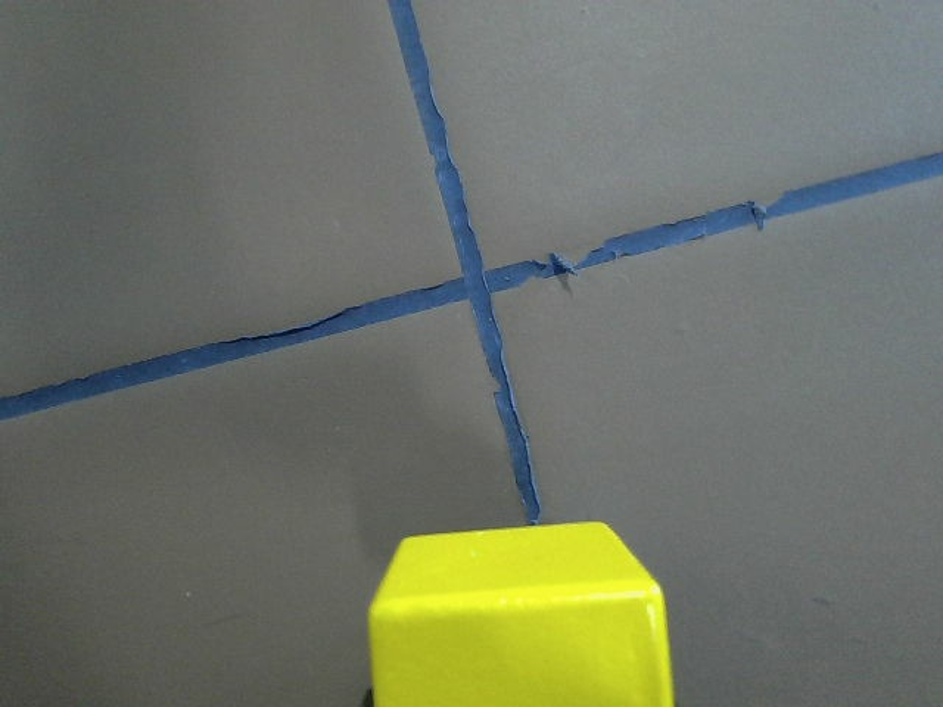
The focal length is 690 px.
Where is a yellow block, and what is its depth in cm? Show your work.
Location: (541, 614)
Edge pixels: (370, 614), (665, 614)
Size in pixels = 665 − 370 = 295 px
Physical size ≈ 5.2 cm
Depth = focal length × physical size / size in pixels = 690 × 5.2 / 295 = 12.2 cm
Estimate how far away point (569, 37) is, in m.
0.31
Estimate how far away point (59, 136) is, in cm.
32.0
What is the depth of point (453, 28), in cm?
31.2
